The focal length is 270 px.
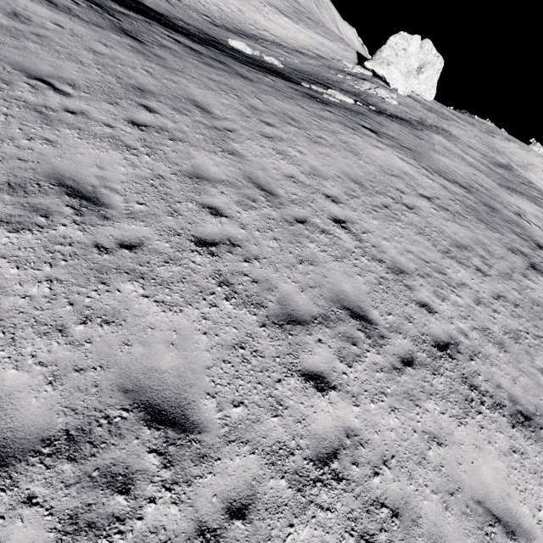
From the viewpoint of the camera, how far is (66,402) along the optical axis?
123 inches

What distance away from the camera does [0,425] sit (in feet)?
9.20

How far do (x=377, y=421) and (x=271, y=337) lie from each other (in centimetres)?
226

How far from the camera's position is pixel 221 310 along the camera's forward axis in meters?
4.64

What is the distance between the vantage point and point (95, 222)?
4.69 m

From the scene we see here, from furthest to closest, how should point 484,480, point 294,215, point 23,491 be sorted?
1. point 294,215
2. point 484,480
3. point 23,491

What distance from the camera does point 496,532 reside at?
14.1 ft

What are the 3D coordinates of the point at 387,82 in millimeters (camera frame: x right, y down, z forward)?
(15956, -26009, 37406)

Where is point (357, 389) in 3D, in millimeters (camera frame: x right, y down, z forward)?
(1523, 2093, 4801)

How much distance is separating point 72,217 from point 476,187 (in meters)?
20.0

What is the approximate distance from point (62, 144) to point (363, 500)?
813cm

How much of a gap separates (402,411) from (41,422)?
5.33 metres

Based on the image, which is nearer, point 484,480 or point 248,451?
point 248,451

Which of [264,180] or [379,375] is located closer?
[379,375]

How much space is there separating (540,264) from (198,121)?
1611 cm

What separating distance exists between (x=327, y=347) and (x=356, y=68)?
1676 inches

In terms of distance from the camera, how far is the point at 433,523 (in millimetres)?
3982

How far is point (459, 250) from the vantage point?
9781 mm

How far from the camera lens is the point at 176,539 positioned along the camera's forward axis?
2.84 metres

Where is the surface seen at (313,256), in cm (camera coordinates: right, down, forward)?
(101, -36, 652)

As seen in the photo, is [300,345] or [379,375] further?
[379,375]

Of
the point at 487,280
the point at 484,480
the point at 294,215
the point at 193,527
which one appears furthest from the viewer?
the point at 487,280

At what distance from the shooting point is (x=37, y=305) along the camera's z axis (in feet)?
11.8
